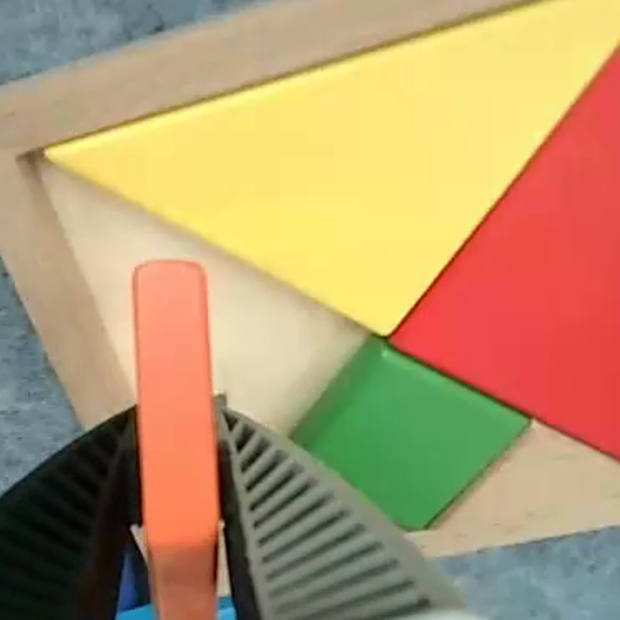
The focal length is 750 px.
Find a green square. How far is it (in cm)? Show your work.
Location: (401, 426)
Endpoints: (340, 373), (475, 481)
Apparent size = √((475 − 340)² + (481 − 373)²) = 173 px
Physical size ≈ 3.6 cm
Distance = focal length × physical size / apparent size = 750 × 3.6 / 173 = 15.6 cm
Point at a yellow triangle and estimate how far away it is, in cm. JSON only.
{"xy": [334, 186], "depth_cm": 12.2}
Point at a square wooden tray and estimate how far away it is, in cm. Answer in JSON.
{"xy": [4, 201], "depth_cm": 12.7}
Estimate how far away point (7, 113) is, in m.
0.12
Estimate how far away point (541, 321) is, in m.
0.13
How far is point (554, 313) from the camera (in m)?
0.13
